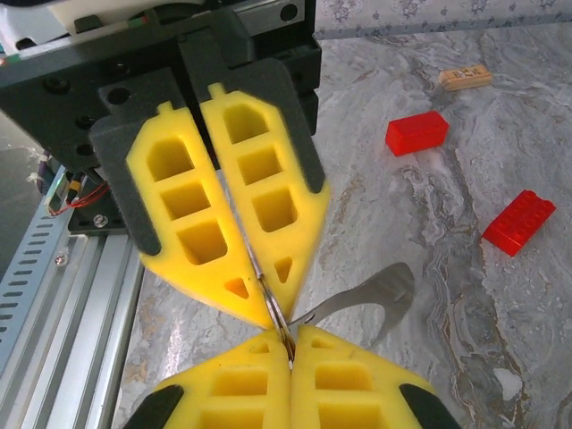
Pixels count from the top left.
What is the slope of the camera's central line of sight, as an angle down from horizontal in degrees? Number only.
53
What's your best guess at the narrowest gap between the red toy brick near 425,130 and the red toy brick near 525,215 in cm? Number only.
10.0
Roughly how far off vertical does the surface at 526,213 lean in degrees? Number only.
87
